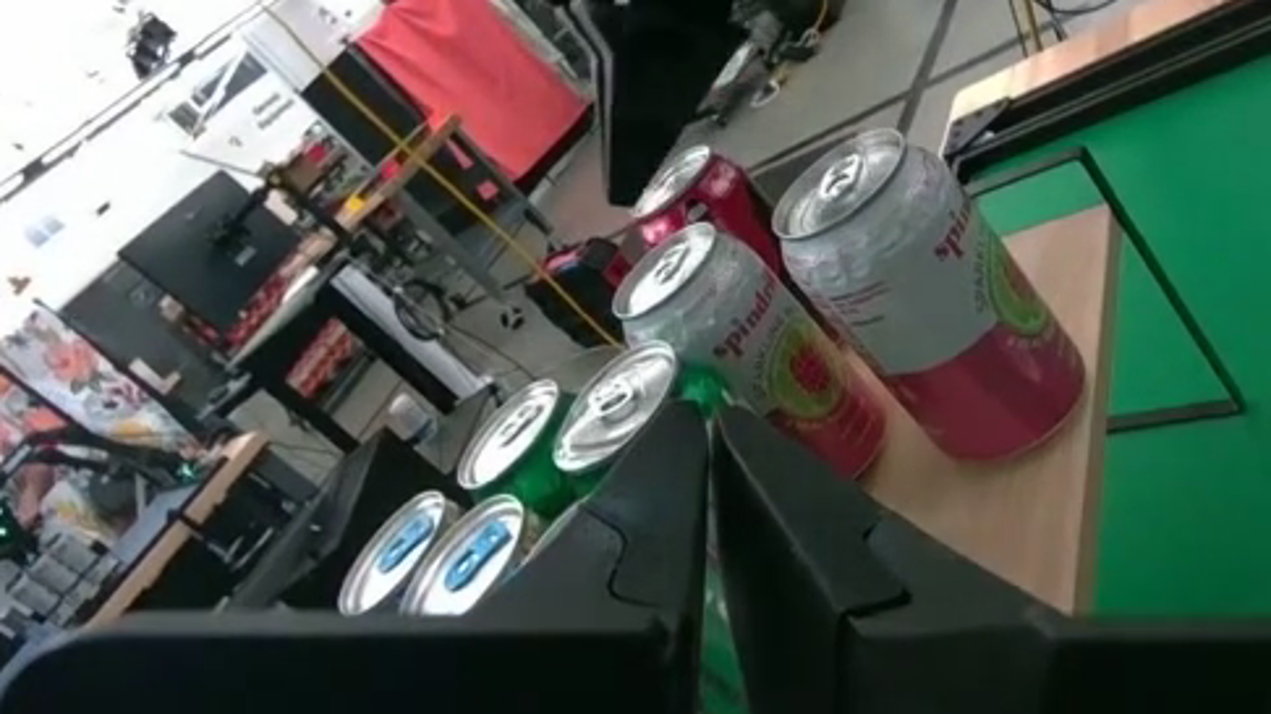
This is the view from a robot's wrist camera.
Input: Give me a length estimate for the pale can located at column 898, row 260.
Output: ~5.1 inches
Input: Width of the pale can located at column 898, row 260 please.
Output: ~2.4 inches
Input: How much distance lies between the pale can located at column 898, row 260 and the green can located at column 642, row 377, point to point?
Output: ~3.6 inches
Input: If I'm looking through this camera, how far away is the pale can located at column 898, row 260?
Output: ~10.8 inches
